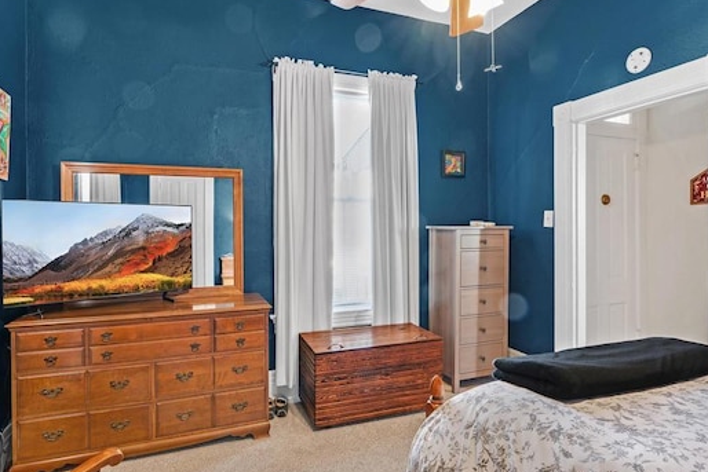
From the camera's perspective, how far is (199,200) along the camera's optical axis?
9.36 feet

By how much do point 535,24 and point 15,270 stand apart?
157 inches

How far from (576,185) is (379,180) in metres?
1.47

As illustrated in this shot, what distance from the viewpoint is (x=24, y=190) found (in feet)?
8.29

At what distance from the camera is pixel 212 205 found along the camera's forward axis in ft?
9.46

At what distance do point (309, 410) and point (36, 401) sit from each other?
156cm

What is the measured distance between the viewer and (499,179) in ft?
12.3

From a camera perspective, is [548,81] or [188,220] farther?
[548,81]

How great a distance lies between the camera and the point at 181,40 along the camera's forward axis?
9.42 ft

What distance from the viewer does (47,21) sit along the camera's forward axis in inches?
101

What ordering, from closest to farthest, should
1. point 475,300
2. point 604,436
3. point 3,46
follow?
point 604,436
point 3,46
point 475,300

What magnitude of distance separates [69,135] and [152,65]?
2.38ft

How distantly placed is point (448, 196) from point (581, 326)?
4.85 feet

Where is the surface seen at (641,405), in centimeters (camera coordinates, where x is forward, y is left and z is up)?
(137, -95, -56)

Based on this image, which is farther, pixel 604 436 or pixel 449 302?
pixel 449 302

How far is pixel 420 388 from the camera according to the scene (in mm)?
2891

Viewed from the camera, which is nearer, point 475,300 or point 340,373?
point 340,373

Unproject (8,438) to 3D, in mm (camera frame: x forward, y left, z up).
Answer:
(2216, 1912, -1121)

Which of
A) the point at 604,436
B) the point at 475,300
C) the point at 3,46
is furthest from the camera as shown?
the point at 475,300

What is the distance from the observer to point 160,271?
262 centimetres

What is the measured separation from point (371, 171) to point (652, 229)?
8.68ft

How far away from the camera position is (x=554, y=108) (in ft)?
10.4

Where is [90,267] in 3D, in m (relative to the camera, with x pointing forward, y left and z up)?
(2.38, 1.56, -0.19)
